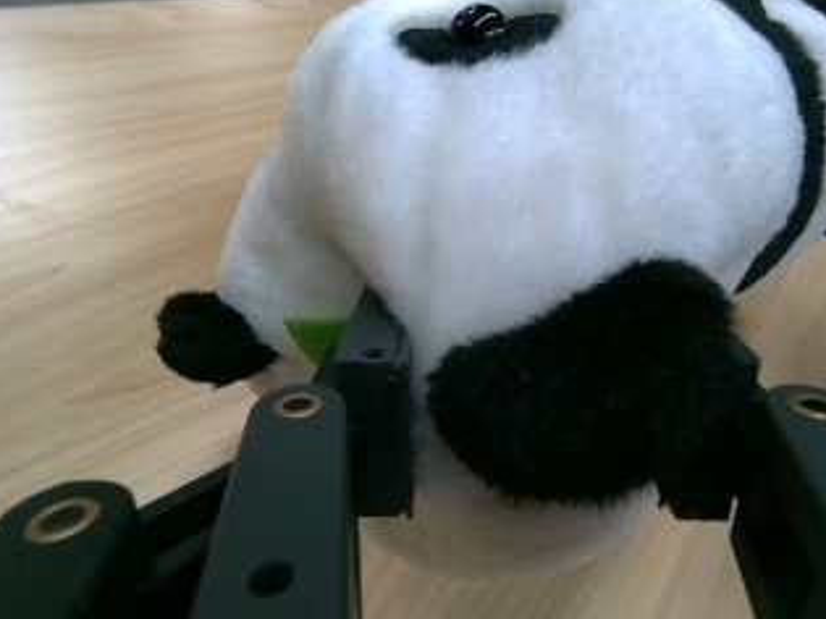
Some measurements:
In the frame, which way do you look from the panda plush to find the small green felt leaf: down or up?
Down
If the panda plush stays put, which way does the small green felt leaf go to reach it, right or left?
Right
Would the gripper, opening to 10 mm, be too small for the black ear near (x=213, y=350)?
Yes
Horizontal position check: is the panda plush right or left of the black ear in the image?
Right
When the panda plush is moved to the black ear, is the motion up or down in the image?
Down
